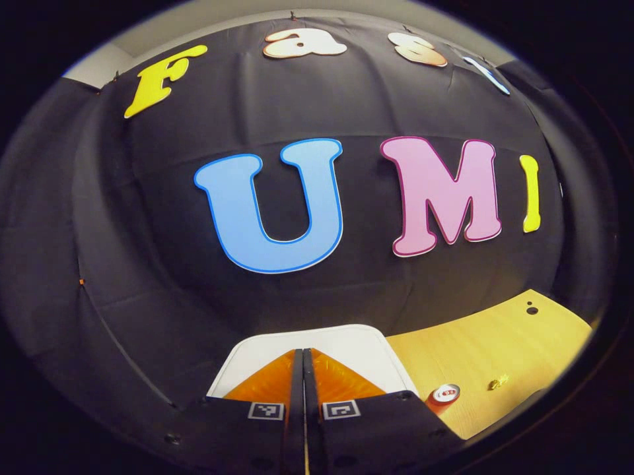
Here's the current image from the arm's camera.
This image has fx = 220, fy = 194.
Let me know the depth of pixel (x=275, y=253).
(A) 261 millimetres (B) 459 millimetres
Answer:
(B) 459 millimetres
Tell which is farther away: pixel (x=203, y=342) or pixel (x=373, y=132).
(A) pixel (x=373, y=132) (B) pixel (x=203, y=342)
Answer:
(B) pixel (x=203, y=342)
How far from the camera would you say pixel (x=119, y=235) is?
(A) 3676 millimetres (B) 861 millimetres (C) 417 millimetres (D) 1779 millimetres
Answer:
(C) 417 millimetres
